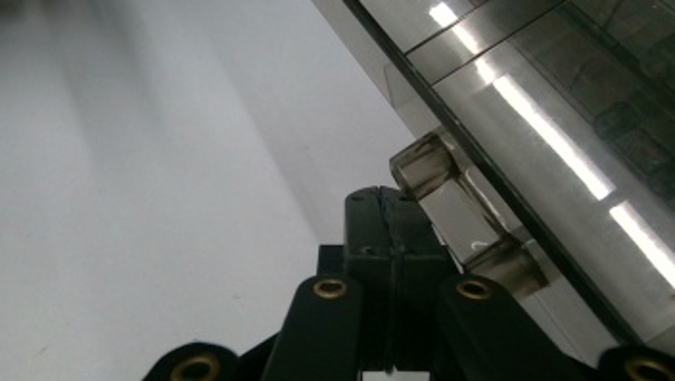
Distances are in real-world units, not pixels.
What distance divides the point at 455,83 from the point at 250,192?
101mm

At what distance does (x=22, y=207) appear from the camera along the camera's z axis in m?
0.207

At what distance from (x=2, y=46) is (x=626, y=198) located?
342 mm

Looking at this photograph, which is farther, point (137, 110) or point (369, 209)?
point (137, 110)

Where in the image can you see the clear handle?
(451, 213)

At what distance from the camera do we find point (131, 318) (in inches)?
6.85

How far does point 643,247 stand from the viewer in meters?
0.142

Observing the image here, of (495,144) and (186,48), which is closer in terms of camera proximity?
(495,144)

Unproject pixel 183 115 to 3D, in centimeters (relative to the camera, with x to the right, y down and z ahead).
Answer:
(-7.7, -3.7, 20.7)

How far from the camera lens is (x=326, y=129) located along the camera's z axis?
18.7 cm

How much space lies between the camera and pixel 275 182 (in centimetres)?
18.3

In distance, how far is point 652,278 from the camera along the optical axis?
138mm

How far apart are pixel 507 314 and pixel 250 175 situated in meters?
0.142

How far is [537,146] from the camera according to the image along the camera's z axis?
0.163 meters

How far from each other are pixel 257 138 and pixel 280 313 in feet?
0.261

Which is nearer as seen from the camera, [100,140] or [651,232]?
[651,232]

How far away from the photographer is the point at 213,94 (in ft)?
0.683

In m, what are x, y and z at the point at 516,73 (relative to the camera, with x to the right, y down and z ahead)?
(0.076, -0.050, 0.176)
